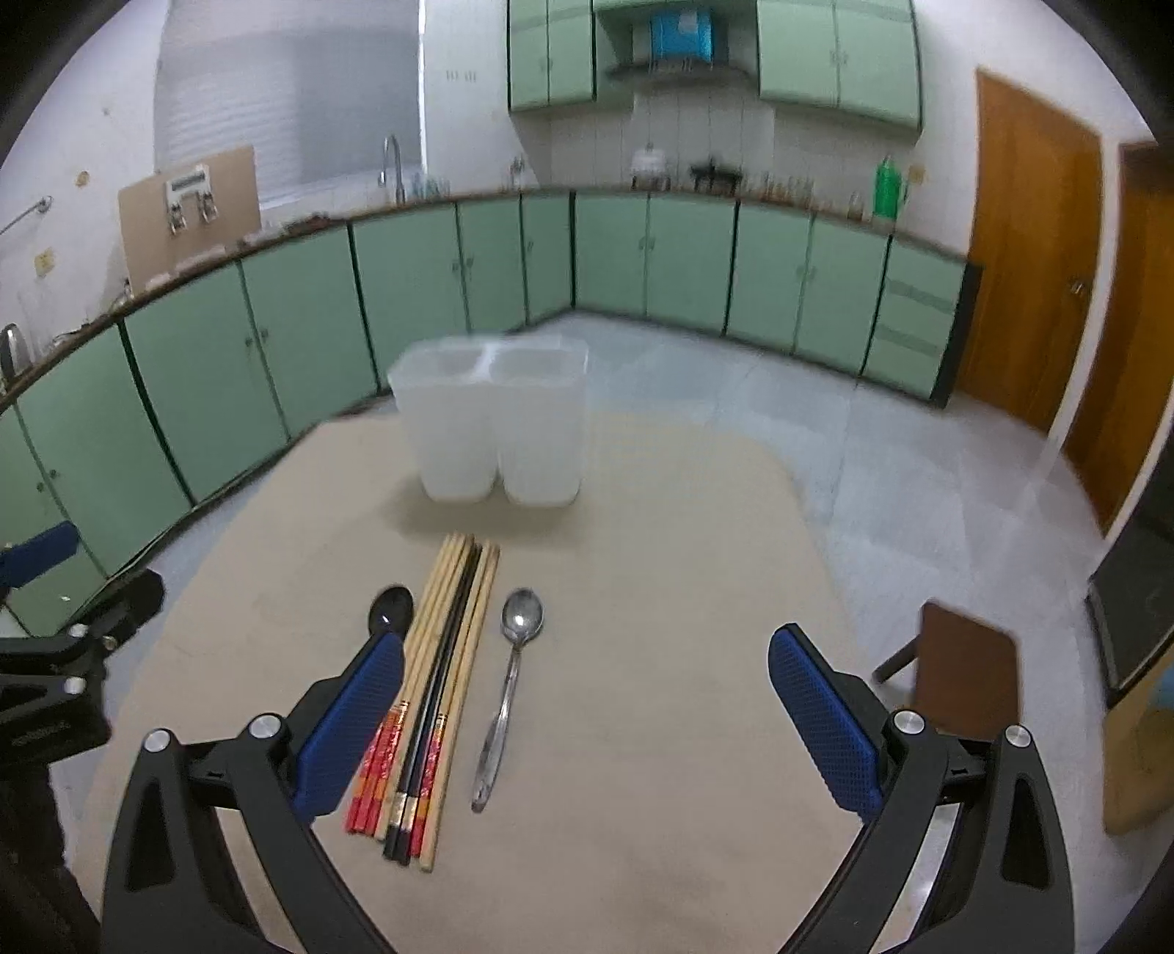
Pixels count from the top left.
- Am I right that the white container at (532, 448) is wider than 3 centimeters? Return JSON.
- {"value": true}
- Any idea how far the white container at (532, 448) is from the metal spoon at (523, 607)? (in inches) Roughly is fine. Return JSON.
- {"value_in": 5}
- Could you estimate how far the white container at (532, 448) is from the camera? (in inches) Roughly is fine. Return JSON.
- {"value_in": 13}
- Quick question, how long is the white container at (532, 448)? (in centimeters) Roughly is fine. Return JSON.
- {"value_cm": 14}
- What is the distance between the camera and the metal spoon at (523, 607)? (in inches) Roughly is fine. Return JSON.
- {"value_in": 12}
